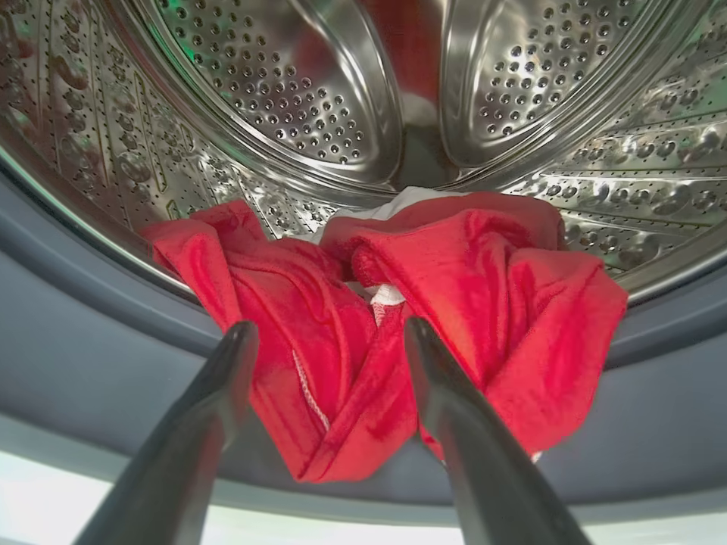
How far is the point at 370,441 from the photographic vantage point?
130 mm

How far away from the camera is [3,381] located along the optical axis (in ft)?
0.374

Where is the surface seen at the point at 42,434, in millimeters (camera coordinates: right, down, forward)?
(-108, 54, 113)

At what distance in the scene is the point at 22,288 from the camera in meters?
0.138

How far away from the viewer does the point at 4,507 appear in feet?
0.494

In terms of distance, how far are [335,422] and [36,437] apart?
0.330ft

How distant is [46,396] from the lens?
12.0 cm

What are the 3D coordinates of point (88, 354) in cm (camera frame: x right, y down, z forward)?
(-10.9, 3.3, 13.9)

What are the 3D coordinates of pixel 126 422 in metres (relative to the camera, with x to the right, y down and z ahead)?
(-0.088, 0.056, 0.128)

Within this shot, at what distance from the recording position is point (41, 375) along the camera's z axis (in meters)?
0.123

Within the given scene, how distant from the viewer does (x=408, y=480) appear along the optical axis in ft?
0.459

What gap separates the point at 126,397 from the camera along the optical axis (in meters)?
0.135

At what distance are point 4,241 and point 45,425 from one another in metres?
0.083

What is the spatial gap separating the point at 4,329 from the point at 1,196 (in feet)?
0.214

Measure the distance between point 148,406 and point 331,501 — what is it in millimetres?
79

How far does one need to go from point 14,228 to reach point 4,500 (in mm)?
126

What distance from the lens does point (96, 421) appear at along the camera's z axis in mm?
124
